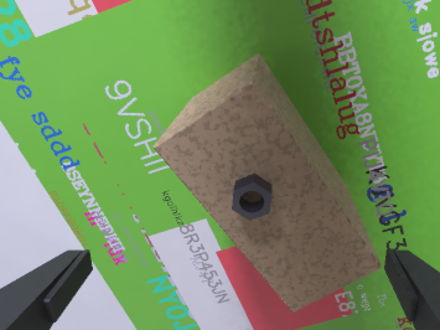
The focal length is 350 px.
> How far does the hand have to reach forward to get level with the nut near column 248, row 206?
3.5 centimeters
